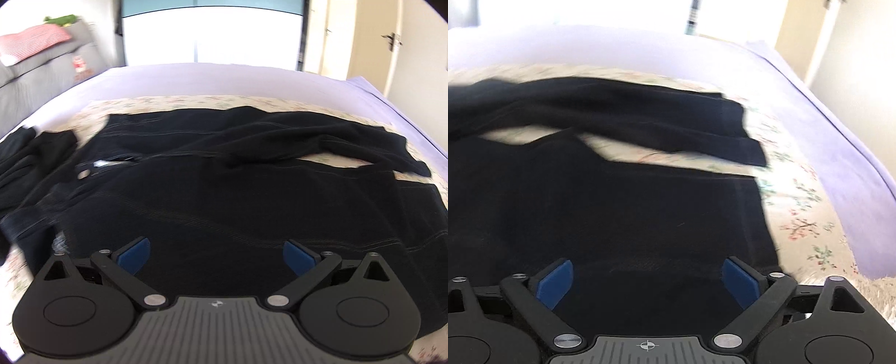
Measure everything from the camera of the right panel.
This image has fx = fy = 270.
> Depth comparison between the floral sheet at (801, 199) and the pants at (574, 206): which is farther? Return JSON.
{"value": "floral sheet"}
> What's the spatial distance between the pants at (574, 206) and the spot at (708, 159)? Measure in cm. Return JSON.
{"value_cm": 18}
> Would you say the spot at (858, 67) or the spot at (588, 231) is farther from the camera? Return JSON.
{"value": "spot at (858, 67)"}
